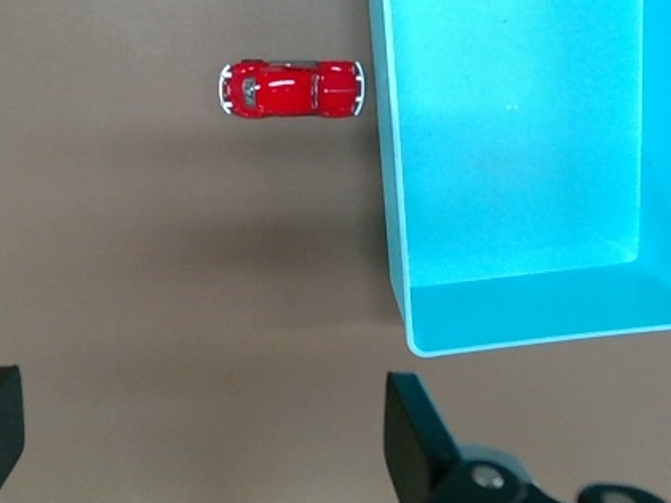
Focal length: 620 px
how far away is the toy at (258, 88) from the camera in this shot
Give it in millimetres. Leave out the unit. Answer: 482
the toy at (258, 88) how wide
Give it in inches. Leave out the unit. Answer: 1.7
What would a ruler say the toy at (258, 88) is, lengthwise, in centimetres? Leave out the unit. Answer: 11.8
